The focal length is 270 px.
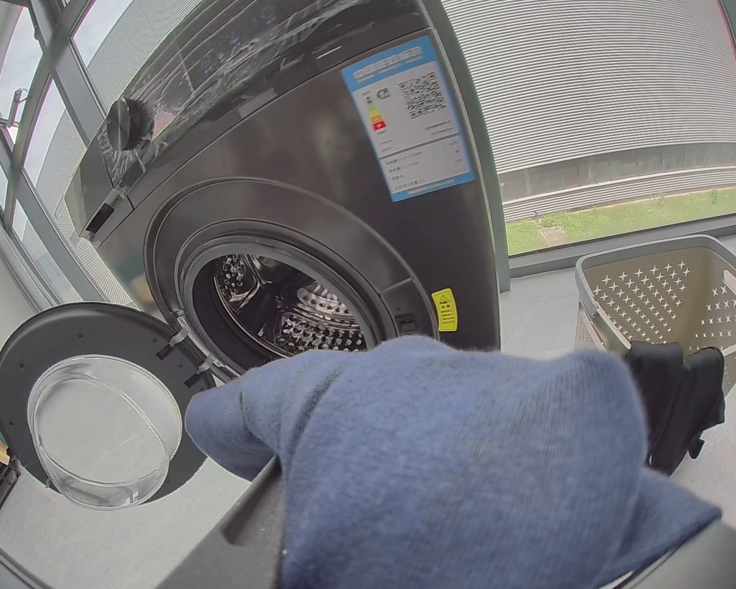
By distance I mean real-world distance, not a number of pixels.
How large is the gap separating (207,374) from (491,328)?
0.48 meters

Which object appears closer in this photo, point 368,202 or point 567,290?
point 368,202

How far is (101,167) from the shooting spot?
0.753 ft

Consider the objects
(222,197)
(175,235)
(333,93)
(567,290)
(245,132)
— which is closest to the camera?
(333,93)

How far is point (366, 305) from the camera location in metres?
0.30

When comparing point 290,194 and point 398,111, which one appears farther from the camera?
point 290,194

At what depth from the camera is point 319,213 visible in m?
0.24

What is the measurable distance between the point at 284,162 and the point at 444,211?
0.461 ft

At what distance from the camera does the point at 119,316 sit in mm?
328

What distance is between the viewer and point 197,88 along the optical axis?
169mm

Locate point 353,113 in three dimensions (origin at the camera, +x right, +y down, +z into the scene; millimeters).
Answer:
(-7, -135, 182)

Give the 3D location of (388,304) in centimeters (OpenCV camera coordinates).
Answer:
(2.3, 1.1, 29.8)

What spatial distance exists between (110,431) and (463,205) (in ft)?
1.99

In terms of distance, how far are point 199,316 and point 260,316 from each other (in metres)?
0.24

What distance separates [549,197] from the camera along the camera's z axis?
0.90 m

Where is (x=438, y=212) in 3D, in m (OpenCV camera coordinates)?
(0.059, -0.067, 0.219)

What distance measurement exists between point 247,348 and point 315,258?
311 mm

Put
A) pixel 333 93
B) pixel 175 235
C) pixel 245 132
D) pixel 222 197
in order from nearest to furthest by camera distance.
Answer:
pixel 333 93
pixel 245 132
pixel 222 197
pixel 175 235

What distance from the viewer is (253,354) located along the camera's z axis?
19.52 inches

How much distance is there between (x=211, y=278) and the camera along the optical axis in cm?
41.9

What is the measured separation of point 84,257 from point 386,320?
2.71 meters

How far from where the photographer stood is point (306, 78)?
0.17m

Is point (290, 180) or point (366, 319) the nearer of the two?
point (290, 180)
